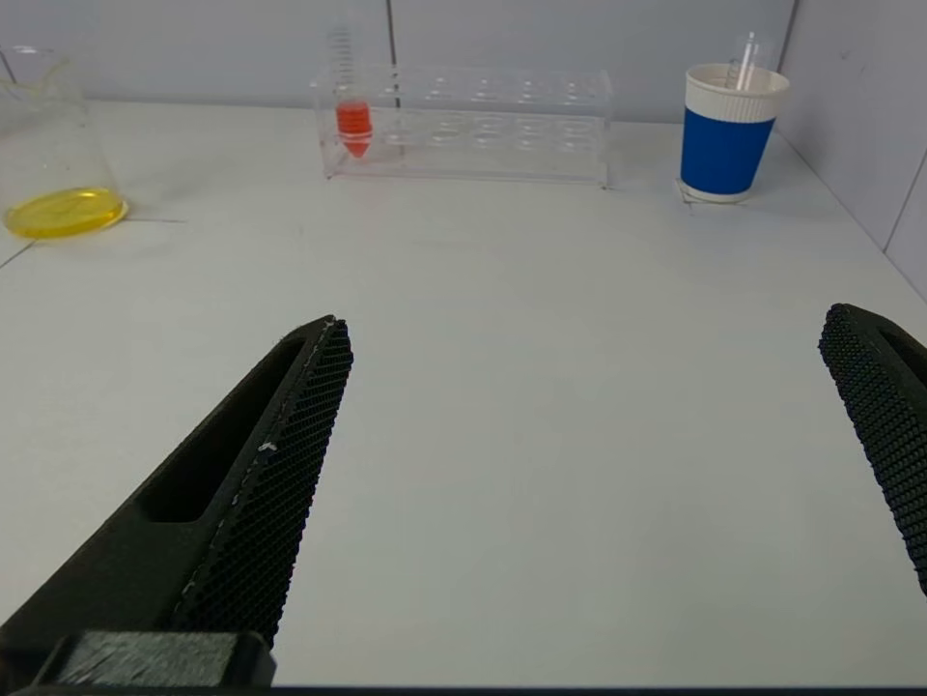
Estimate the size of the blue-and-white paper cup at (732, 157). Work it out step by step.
Physical size: about 8.6 cm
Edges: (729, 202), (737, 90)
Size in the image = sqrt((737 - 729)^2 + (202 - 90)^2) = 112 px
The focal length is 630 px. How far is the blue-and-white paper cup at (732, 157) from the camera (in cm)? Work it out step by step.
Depth = focal length * physical size / size in the image = 630 * 8.6 / 112 = 48.4 cm
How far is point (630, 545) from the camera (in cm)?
25.2
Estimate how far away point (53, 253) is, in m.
0.409
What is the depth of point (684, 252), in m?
0.443
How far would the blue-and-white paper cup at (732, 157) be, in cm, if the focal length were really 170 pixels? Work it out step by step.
Depth = focal length * physical size / size in the image = 170 * 8.6 / 112 = 13.1 cm
